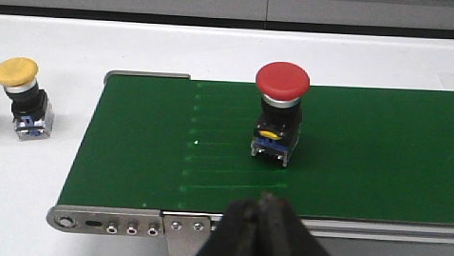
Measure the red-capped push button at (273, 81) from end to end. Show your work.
Actual size: about 3.7 cm
Edge pixels: (255, 81), (309, 81)
Size in pixels = 309 - 255 = 54 px
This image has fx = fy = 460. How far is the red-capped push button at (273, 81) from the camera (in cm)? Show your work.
Distance from the camera = focal length * actual size / size in pixels = 460 * 3.7 / 54 = 31.5 cm
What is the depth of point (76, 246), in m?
0.381
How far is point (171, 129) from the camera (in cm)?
38.6
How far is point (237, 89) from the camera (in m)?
0.427
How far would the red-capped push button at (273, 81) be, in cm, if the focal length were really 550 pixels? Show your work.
Distance from the camera = focal length * actual size / size in pixels = 550 * 3.7 / 54 = 37.7 cm
